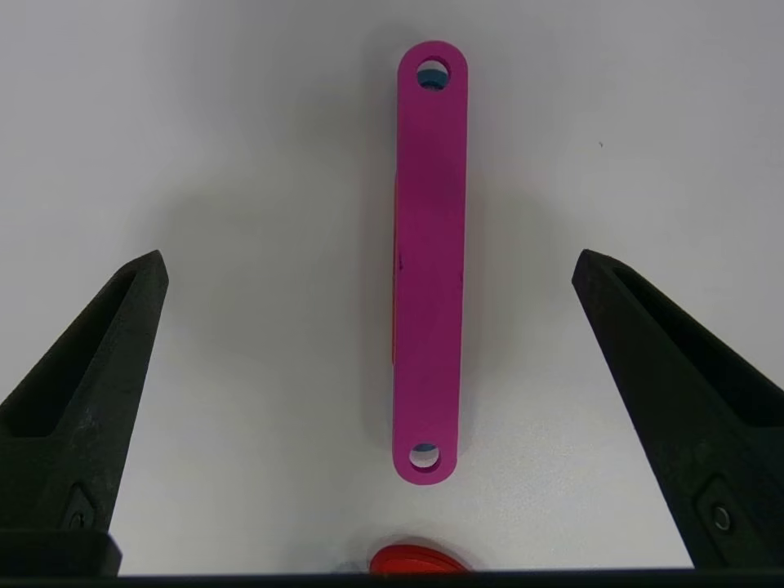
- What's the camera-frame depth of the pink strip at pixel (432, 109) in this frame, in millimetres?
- 149 millimetres.
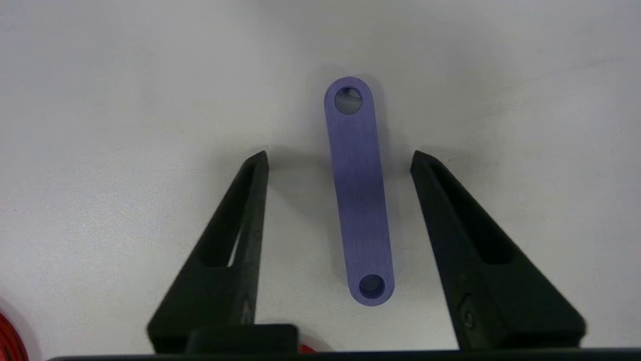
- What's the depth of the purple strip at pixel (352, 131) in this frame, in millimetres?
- 118 millimetres.
